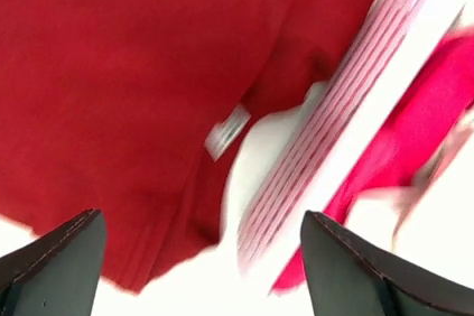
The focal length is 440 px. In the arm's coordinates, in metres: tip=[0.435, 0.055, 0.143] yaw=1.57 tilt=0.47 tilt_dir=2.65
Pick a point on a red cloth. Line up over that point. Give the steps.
Red cloth: pixel (71, 36)
Where the gripper would land: (151, 97)
Error right in the image: about -0.043 m
Error up in the image: about 0.039 m
Image right, in the arm's axes = (cos(yaw), sin(yaw)) = (cos(1.57), sin(1.57)) = (0.001, 1.000)
Image up, in the arm's axes = (-sin(yaw), cos(yaw)) = (-1.000, 0.001)
Move = error right * image right + error up * image up = -0.043 * (0.001, 1.000) + 0.039 * (-1.000, 0.001) = (-0.039, -0.043) m
Goal = tip + move = (0.435, 0.055) + (-0.039, -0.043) = (0.396, 0.012) m
Distance to move = sqrt((-0.039)^2 + (-0.043)^2) = 0.058 m
Lined up already (within 0.02 m)? 0.058 >= 0.02, so no
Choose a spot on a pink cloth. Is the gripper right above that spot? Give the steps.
Pink cloth: pixel (457, 86)
Where the gripper would land: (151, 97)
Error right in the image: about 0.173 m
Error up in the image: about 0.008 m
Image right, in the arm's axes = (cos(yaw), sin(yaw)) = (cos(1.57), sin(1.57)) = (0.001, 1.000)
Image up, in the arm's axes = (-sin(yaw), cos(yaw)) = (-1.000, 0.001)
Move = error right * image right + error up * image up = 0.173 * (0.001, 1.000) + 0.008 * (-1.000, 0.001) = (-0.008, 0.173) m
Goal = tip + move = (0.435, 0.055) + (-0.008, 0.173) = (0.427, 0.228) m
Distance to move = sqrt((-0.008)^2 + 0.173^2) = 0.173 m
Lined up (within 0.02 m)? 0.173 >= 0.02, so no
